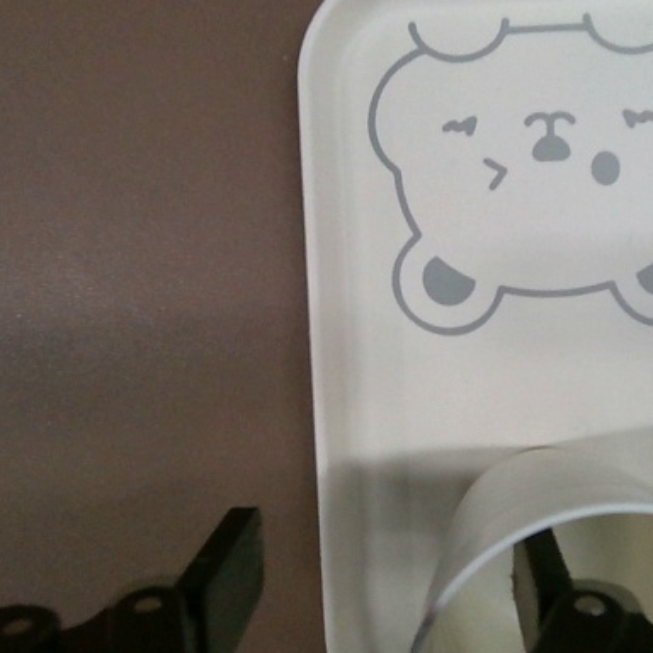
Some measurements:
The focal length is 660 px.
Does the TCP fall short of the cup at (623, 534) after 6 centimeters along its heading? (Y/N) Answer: N
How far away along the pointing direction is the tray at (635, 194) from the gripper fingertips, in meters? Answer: roughly 0.033 meters
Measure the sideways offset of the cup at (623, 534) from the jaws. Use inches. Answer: right by 2.6 inches
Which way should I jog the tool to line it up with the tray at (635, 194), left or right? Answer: right
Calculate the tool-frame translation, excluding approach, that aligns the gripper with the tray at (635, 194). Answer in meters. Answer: right by 0.070 meters; up by 0.094 meters
